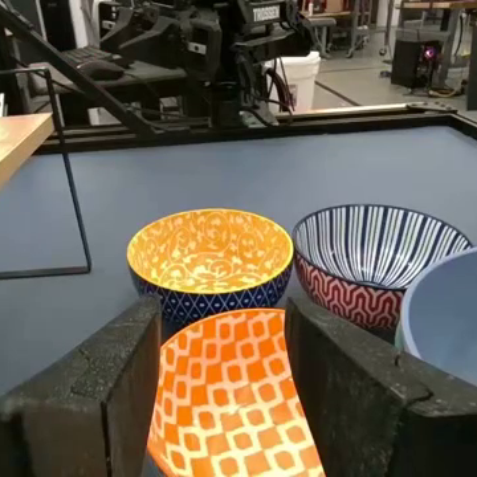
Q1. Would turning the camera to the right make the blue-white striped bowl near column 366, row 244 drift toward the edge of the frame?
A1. No.

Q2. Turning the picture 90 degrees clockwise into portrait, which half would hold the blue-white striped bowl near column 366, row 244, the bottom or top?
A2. Bottom.

